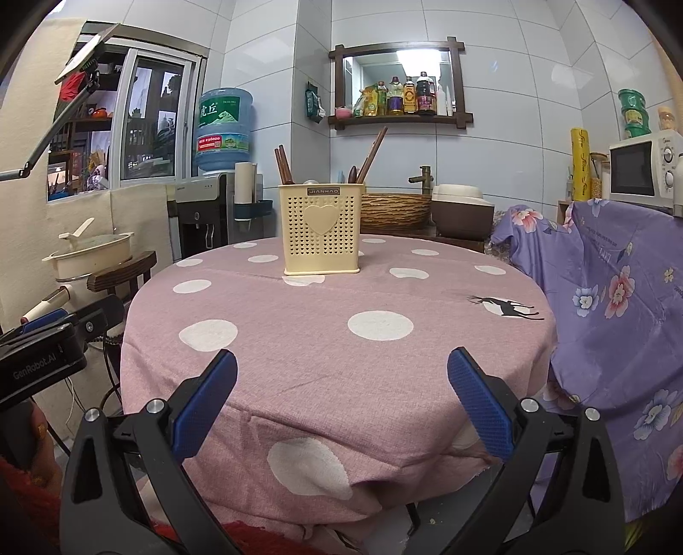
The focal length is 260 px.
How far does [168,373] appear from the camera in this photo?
7.06 inches

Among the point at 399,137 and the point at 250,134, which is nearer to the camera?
the point at 250,134

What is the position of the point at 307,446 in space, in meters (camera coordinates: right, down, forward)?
(-0.023, 0.113, 0.146)

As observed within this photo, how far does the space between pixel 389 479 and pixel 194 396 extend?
0.475 ft

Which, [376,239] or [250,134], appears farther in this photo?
[250,134]

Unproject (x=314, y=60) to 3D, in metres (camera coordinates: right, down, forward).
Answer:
(-0.147, -1.146, 1.046)

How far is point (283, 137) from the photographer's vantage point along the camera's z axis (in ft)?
3.397

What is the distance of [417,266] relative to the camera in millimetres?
504

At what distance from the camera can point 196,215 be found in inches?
38.37

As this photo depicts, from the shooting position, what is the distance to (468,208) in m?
0.769

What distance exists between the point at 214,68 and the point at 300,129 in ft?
2.343

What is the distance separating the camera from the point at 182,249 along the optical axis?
1065 mm

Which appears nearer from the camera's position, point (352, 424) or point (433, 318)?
point (352, 424)

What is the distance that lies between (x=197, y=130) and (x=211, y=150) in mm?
159

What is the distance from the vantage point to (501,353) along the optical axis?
0.212m

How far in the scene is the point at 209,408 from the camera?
0.078 m

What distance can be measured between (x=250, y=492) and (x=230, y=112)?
1.202m

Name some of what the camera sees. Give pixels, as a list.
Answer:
- microwave [644, 171]
- purple floral cloth [614, 290]
